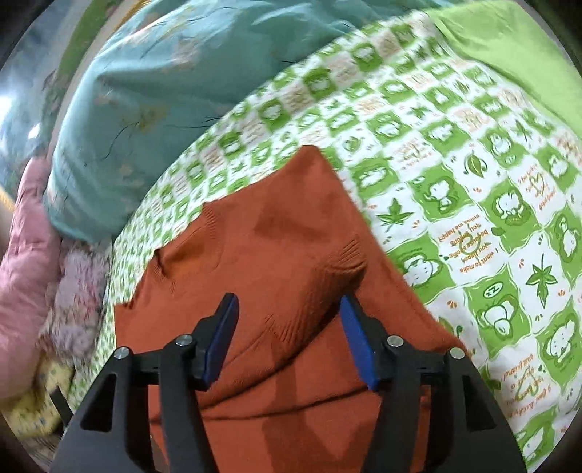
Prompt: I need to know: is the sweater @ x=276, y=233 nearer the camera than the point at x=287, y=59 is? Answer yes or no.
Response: yes

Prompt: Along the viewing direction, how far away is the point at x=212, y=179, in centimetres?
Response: 33.2 centimetres

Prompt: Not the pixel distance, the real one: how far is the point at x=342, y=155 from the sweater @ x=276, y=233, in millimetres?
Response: 101 millimetres

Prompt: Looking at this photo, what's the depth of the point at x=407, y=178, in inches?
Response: 6.1 inches

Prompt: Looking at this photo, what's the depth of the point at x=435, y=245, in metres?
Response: 0.123 metres

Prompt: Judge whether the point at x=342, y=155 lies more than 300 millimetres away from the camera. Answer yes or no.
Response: no

